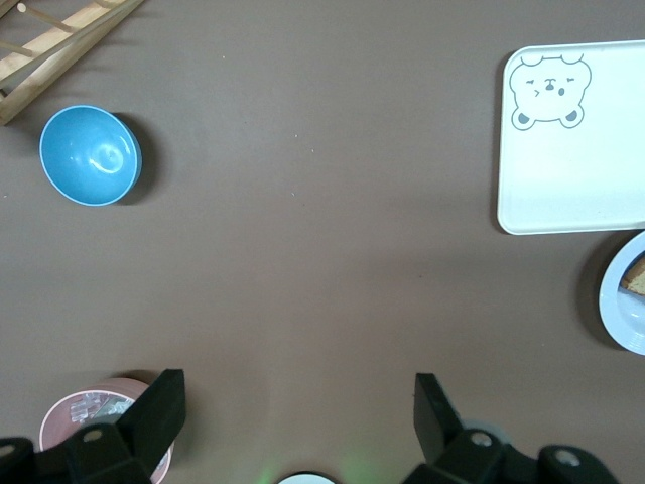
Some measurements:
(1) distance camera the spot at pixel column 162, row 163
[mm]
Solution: Roughly 587 millimeters
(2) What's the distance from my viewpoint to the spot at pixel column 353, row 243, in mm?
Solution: Roughly 610 millimeters
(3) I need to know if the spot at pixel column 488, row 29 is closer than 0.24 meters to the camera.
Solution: Nope
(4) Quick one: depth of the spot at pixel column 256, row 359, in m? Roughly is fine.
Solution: Roughly 0.65 meters
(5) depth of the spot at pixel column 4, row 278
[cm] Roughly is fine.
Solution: Roughly 63 centimeters
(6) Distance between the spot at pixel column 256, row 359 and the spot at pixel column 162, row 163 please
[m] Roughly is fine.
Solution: Roughly 0.35 meters
